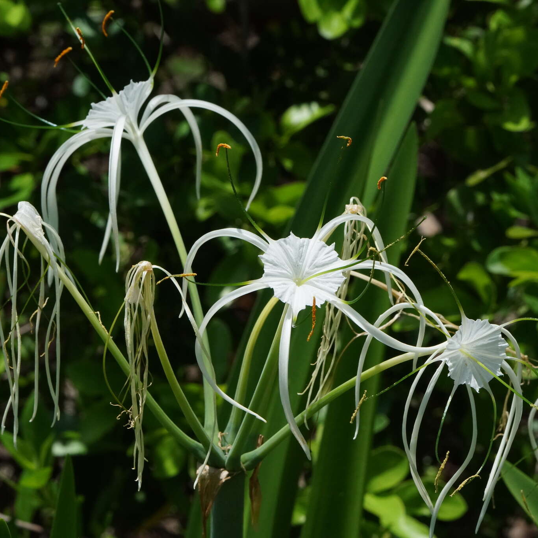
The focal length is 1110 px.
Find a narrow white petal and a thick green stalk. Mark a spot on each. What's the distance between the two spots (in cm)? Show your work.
Narrow white petal: pixel (284, 381), depth ~ 52.6 cm
Thick green stalk: pixel (182, 256), depth ~ 62.1 cm
Gap in the image plane ~ 8.3 cm
Depth gap = 62.1 - 52.6 = 9.5 cm
Total distance = sqrt(gap in the image plane**2 + depth gap**2) = sqrt(8.3**2 + 9.5**2) = 12.6 cm
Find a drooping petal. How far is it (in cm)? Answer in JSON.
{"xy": [114, 187], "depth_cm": 61.3}
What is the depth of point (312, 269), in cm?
55.1
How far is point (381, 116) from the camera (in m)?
0.814
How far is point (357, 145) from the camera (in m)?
0.806
